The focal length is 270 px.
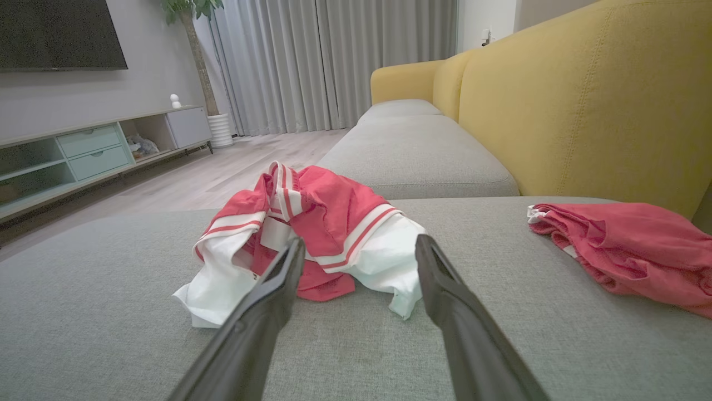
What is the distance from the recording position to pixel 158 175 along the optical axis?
232.5 centimetres

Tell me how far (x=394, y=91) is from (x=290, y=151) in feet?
3.97

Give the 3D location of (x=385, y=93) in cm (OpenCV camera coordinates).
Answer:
(30.3, -132.9, 282.0)

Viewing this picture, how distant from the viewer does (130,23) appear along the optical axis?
7.684 ft

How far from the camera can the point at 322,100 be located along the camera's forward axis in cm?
356.9

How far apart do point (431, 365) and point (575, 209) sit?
22.3cm

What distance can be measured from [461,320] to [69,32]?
9.944 feet

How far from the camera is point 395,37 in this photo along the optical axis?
3.15 meters

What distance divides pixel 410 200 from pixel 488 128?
0.68m

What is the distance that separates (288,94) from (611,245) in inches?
154.71

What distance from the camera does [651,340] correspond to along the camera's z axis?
19.0 centimetres

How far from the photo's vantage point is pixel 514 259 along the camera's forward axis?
28.4cm

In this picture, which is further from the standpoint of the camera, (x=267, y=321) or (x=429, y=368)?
(x=429, y=368)

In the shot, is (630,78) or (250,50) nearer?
(630,78)

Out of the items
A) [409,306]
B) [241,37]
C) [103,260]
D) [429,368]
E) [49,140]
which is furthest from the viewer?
[241,37]

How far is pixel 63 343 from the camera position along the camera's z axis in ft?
0.78

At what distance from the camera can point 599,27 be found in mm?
447

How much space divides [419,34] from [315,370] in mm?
3766

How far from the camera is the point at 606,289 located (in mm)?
235

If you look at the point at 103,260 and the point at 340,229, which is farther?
the point at 103,260

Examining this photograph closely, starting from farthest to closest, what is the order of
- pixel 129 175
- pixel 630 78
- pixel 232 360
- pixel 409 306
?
pixel 129 175 → pixel 630 78 → pixel 409 306 → pixel 232 360

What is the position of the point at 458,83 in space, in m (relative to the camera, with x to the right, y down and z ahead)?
(0.561, -0.762, 1.491)

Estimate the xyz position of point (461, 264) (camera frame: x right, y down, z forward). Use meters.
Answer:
(0.109, 0.043, 0.282)
